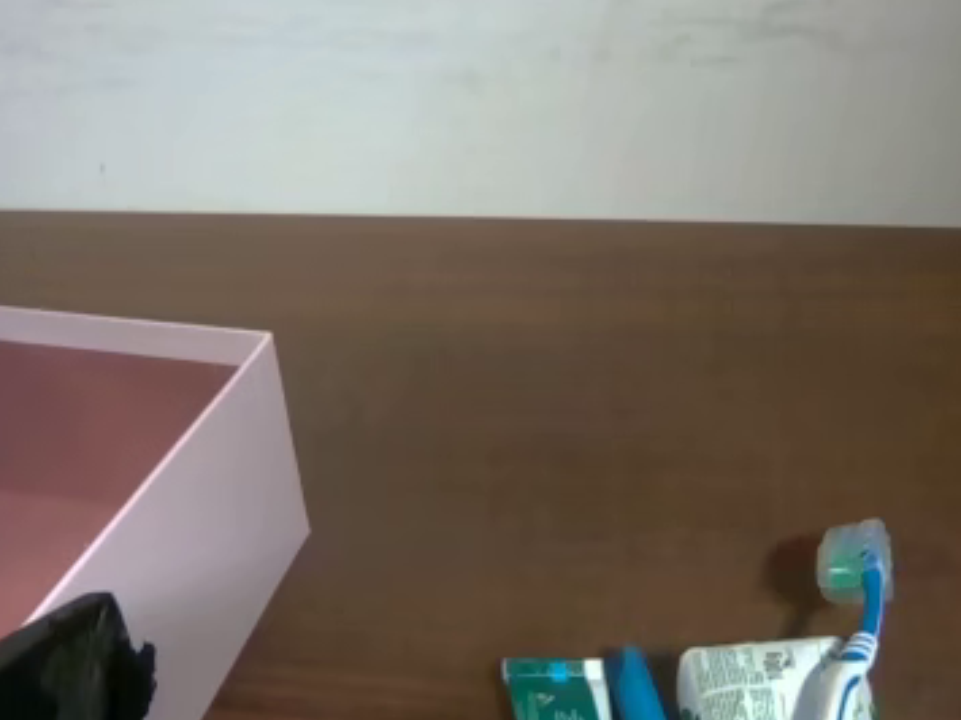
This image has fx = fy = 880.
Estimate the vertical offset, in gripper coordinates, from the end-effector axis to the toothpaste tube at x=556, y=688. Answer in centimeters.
14.9 cm down

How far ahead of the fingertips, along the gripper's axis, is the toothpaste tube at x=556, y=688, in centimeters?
13.1 cm

